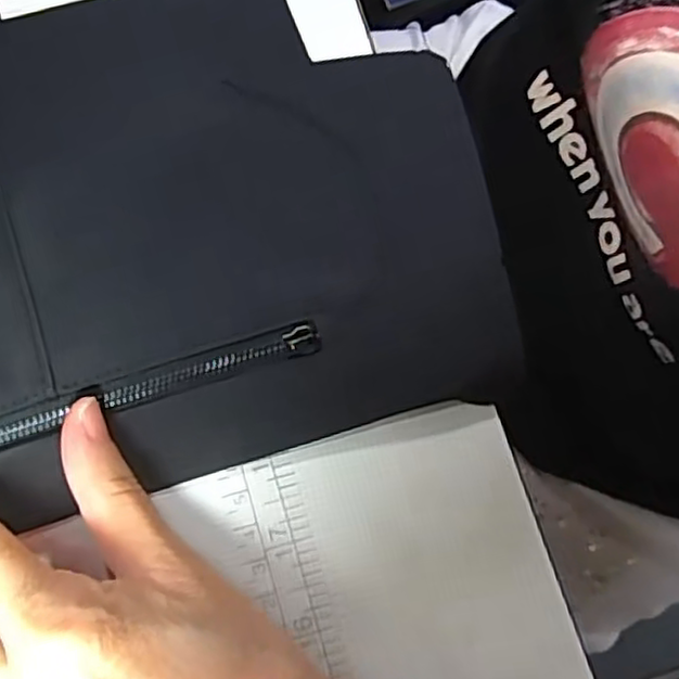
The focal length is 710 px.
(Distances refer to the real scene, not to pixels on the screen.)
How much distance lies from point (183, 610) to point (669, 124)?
182 millimetres

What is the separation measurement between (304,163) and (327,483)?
102mm

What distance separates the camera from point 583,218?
0.282 meters

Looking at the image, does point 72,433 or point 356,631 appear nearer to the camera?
point 72,433

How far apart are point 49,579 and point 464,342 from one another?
0.447 ft

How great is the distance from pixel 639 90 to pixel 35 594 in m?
0.209

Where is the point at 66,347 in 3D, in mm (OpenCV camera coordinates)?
(-81, 3, 203)

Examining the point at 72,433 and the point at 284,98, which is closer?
the point at 72,433

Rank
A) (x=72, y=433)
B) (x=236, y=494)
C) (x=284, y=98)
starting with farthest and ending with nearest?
(x=284, y=98) → (x=236, y=494) → (x=72, y=433)

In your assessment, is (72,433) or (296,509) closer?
(72,433)

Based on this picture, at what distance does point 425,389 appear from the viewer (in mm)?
222

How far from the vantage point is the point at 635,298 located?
0.891 ft

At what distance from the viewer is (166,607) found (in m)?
0.173

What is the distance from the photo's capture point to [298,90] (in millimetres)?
235

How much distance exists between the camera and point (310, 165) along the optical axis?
23.3cm

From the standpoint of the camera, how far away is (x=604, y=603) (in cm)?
43.7

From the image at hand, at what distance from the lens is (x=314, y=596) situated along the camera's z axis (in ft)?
0.697

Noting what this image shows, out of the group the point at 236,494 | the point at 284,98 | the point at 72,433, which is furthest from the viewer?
the point at 284,98

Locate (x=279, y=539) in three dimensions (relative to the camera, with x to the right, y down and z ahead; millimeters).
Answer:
(-19, 59, 213)

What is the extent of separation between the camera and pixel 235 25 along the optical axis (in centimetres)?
23.3

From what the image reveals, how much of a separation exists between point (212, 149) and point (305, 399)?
3.41 inches

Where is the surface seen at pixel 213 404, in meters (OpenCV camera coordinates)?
(-0.038, 0.019, 0.211)

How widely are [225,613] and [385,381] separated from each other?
0.267ft
